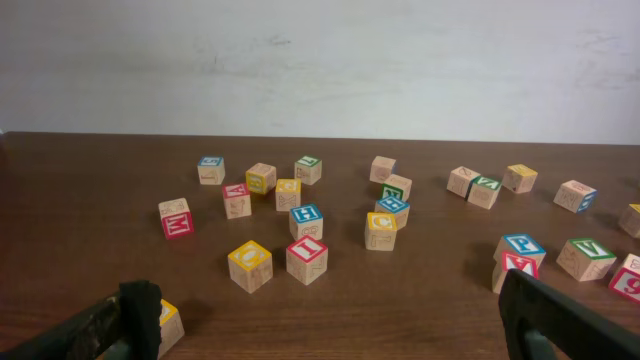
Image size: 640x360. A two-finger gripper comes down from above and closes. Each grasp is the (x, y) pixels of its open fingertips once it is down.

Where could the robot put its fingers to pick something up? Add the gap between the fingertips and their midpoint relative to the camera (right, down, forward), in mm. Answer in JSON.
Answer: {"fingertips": [[216, 210], [257, 203]], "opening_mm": 52, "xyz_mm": [-106, 33, 417]}

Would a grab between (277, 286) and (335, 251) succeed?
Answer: Yes

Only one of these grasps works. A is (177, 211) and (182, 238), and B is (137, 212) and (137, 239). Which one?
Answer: A

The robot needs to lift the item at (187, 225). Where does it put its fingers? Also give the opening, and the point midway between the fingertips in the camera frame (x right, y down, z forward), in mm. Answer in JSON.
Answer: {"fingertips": [[153, 230], [200, 218]], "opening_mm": 52, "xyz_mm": [-168, 51, 383]}

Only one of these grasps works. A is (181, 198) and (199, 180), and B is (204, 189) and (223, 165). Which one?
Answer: B

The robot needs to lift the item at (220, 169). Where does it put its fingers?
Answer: [[184, 184], [240, 171]]

